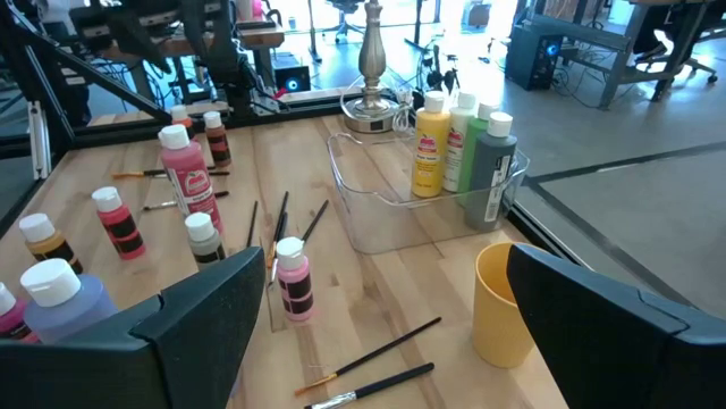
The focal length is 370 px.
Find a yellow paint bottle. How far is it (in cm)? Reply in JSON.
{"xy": [432, 118], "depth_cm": 51.7}
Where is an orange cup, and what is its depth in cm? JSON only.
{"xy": [503, 340], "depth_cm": 33.5}
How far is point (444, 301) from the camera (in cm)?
43.1
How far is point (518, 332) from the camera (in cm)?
31.9
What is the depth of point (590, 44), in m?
3.063
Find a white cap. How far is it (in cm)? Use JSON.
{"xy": [49, 280], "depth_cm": 24.7}
